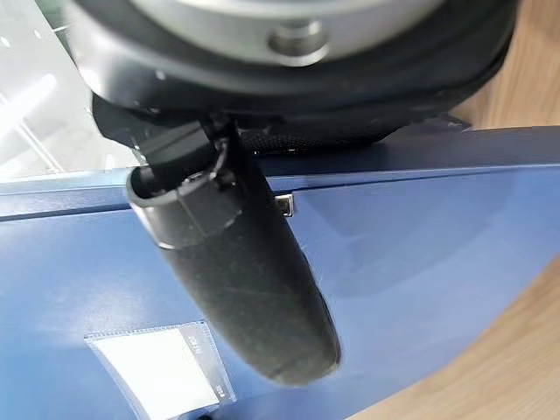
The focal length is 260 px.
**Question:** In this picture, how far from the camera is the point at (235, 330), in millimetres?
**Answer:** Around 72 mm

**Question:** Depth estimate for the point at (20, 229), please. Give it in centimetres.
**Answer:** Around 10 cm

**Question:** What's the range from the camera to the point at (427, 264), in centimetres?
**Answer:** Around 13 cm

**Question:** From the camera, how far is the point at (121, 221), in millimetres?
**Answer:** Around 96 mm

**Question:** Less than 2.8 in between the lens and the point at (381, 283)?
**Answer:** No

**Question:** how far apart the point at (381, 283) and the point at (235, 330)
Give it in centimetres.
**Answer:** Around 9 cm

